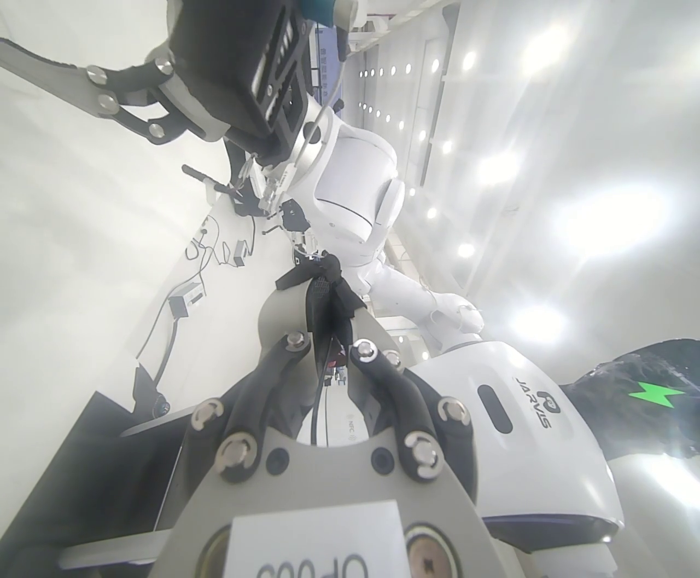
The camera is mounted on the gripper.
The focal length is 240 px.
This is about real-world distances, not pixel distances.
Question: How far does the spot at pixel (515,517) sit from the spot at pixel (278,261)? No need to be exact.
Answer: 4.0 m.

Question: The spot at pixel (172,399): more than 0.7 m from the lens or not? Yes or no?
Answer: Yes.

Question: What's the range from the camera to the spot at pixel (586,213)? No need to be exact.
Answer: 2.8 m.

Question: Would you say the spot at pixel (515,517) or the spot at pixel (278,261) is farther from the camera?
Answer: The spot at pixel (278,261).

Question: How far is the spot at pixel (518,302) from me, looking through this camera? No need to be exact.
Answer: 3.7 m.

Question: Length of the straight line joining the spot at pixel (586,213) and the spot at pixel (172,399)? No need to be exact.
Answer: 4.3 m.

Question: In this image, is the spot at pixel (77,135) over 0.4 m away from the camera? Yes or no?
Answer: No.

